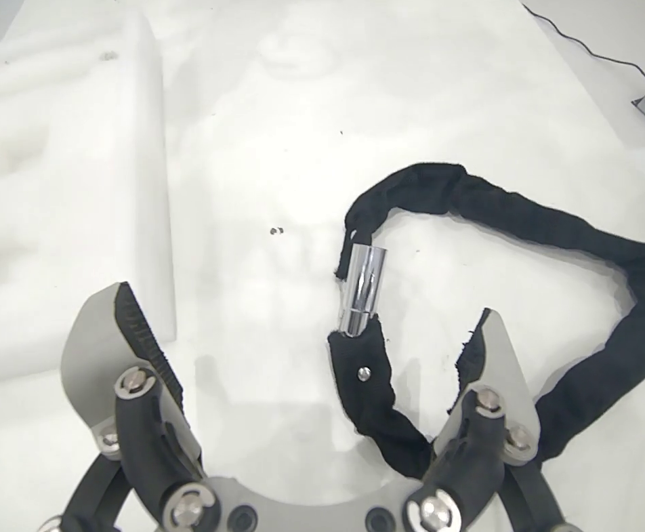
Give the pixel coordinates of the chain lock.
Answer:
[580, 236]

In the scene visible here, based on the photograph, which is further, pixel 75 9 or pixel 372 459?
pixel 75 9

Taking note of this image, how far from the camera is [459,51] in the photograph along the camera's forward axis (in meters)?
0.322

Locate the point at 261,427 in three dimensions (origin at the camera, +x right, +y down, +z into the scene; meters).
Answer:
(-0.033, 0.087, 0.168)

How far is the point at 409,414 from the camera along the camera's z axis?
0.560 ft

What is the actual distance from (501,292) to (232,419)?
0.586 ft

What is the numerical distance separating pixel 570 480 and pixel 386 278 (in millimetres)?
145

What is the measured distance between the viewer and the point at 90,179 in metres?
0.205

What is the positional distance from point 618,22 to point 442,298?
2117 millimetres

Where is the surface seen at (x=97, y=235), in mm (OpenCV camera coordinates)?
(-130, -18, 182)

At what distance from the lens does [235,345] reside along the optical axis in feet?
0.621

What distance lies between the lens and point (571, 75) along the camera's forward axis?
0.306m

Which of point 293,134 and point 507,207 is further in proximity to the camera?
point 293,134

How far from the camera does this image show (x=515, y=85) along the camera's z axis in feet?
0.980

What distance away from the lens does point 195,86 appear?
30.2cm

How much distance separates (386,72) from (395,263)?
0.652 ft

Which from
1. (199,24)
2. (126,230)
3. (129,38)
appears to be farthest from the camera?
(199,24)

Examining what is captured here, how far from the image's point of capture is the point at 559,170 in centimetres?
25.2

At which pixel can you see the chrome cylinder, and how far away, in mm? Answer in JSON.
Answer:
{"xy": [360, 291], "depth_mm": 168}
